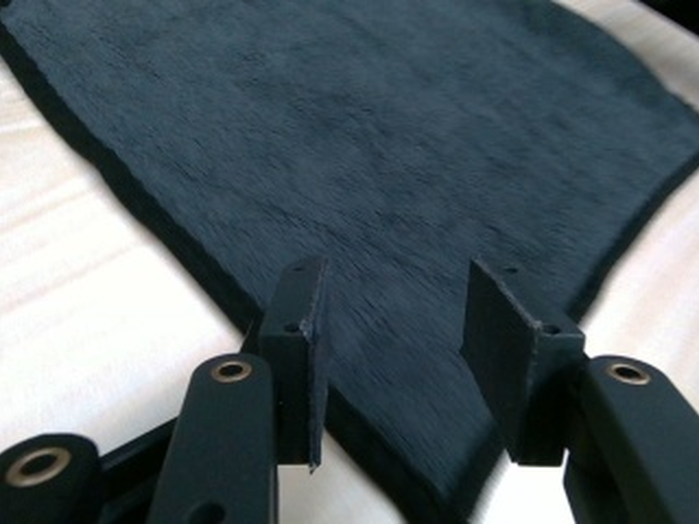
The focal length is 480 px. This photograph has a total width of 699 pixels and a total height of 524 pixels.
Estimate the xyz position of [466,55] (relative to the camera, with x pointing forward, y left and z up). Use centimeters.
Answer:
(31.3, -7.8, 13.8)

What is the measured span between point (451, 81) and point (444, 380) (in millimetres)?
197

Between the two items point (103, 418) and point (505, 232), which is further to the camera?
point (505, 232)

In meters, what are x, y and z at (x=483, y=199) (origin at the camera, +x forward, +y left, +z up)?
(0.231, -0.066, 0.030)

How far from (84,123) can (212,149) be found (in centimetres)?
5.2

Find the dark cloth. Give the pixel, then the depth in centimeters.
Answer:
[365,153], 22.8 centimeters

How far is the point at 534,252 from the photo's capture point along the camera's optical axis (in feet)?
0.72

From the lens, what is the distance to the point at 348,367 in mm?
161

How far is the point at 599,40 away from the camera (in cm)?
38.9

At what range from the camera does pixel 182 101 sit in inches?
8.63

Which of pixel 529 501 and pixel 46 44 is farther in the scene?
pixel 46 44

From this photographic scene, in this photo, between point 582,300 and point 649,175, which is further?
point 649,175

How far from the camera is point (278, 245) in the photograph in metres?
0.18

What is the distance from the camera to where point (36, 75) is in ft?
0.68

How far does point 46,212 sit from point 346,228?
0.360 feet

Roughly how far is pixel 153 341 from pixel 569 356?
12.5 centimetres

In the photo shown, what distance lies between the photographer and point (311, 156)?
0.715 feet

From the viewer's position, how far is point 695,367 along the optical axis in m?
0.20
